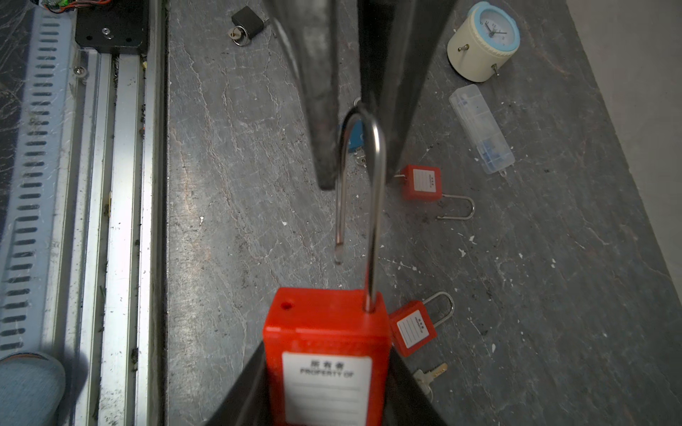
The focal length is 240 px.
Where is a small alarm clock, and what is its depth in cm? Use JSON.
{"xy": [484, 43], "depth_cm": 32.7}
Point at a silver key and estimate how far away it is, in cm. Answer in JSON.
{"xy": [425, 377], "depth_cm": 27.3}
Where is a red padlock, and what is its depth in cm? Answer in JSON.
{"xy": [413, 329], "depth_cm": 26.3}
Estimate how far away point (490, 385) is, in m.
0.285
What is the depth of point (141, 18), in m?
0.295
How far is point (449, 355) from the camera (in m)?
0.284
